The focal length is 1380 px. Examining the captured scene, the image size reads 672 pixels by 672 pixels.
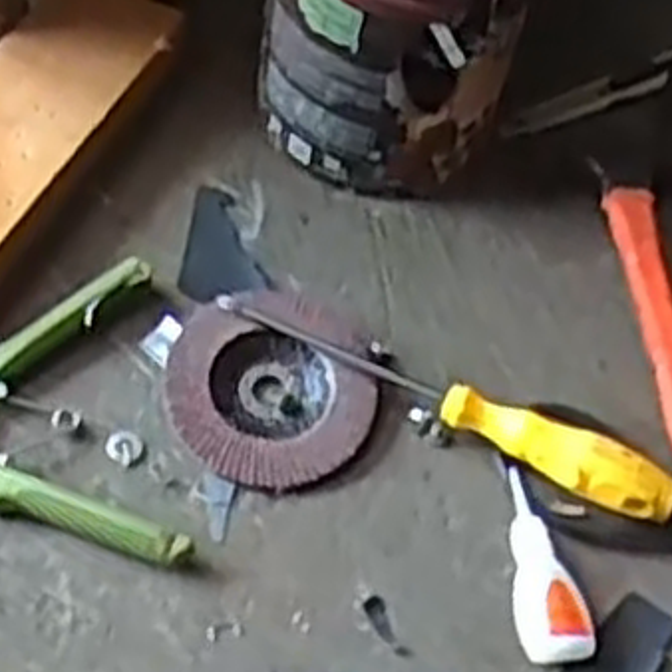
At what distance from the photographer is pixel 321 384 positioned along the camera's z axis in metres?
0.66

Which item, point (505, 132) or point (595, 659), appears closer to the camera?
point (595, 659)

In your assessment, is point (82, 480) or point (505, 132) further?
point (505, 132)

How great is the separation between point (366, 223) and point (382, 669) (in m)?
0.24

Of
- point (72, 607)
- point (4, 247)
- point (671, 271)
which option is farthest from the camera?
point (671, 271)

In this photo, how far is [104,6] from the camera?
0.73 m

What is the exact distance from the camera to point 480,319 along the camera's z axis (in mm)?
703

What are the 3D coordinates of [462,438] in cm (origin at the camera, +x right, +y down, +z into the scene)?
(5.8, 4.7, 65.1)

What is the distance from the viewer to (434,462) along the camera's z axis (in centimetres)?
64.7

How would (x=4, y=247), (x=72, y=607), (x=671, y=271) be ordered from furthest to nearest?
1. (x=671, y=271)
2. (x=4, y=247)
3. (x=72, y=607)

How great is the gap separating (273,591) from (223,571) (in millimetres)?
23

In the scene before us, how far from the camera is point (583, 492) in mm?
633

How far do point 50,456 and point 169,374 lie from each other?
0.07m

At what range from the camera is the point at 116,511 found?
1.965 ft

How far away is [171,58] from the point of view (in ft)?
2.39

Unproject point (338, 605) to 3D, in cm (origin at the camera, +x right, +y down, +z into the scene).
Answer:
(0.1, 11.5, 60.6)

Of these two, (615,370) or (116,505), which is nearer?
(116,505)

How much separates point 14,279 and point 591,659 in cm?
31.0

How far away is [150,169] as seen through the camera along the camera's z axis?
728mm

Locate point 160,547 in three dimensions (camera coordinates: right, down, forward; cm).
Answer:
(-7.5, 9.0, 59.4)

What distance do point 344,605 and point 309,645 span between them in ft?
0.08

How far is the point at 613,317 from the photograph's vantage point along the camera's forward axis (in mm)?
710

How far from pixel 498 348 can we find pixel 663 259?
0.09m
